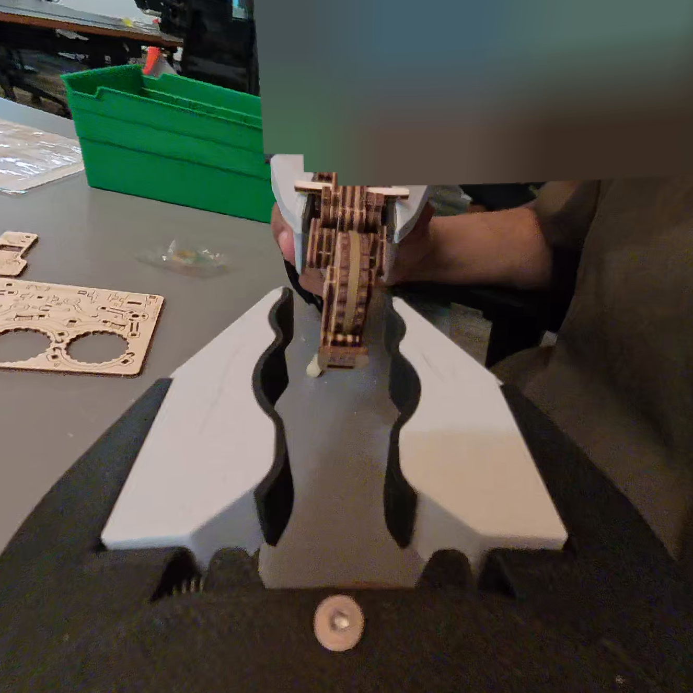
Report the depth value at the spot at pixel (586,490). No need to be exact.
about 7 centimetres
camera to the brown layered wooden model at (344,268) longer than camera to the plastic wrapper at (184,261)?
no
How far does the cut-out wooden sheet at (2,334) lie from the point of view of this shot? No need to be exact.
about 25 centimetres
What's the distance to the green bin at (170,149) from the camera position? No need to be exact.
about 43 centimetres
Estimate depth: the spot at pixel (63,366). No need to be exact.
about 24 centimetres
